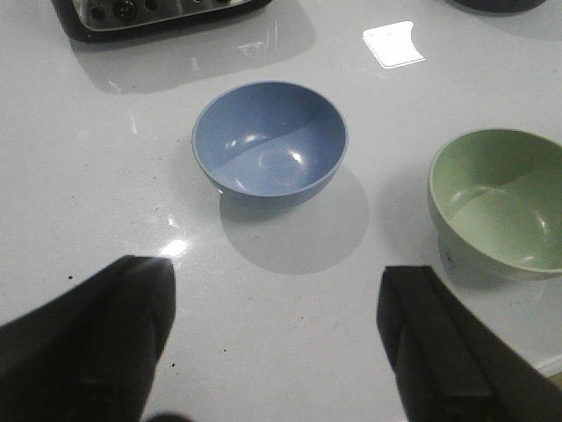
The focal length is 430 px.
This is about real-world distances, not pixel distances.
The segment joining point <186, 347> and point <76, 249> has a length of 0.13 m.
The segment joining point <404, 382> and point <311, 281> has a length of 0.26 m.
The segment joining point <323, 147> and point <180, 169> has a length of 0.14 m.
